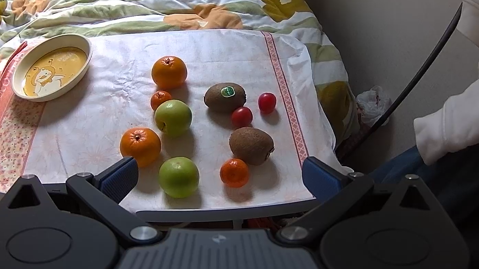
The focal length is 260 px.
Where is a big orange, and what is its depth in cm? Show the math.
Position in the image: (169, 73)
Edge pixels: (153, 80), (185, 65)
Span in pixels = √((185 - 153)² + (80 - 65)²) = 35 px
Physical span ≈ 6.1 cm
Depth = focal length · physical span / span in pixels = 260 · 6.1 / 35 = 45.3 cm
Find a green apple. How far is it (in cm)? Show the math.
Position in the image: (173, 117)
Edge pixels: (160, 130), (186, 104)
Span in pixels = √((186 - 160)² + (130 - 104)²) = 37 px
Physical span ≈ 5.3 cm
Depth = focal length · physical span / span in pixels = 260 · 5.3 / 37 = 37.2 cm
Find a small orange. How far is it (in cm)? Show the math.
Position in the image: (234, 172)
Edge pixels: (219, 173), (249, 173)
Span in pixels = 249 - 219 = 30 px
Physical span ≈ 3.9 cm
Depth = focal length · physical span / span in pixels = 260 · 3.9 / 30 = 33.8 cm
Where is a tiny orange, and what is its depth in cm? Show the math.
Position in the image: (160, 100)
Edge pixels: (150, 105), (168, 92)
Span in pixels = √((168 - 150)² + (105 - 92)²) = 22 px
Physical span ≈ 3.5 cm
Depth = focal length · physical span / span in pixels = 260 · 3.5 / 22 = 41.4 cm
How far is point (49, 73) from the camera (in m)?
0.459
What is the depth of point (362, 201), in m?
0.071
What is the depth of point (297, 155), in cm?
37.0
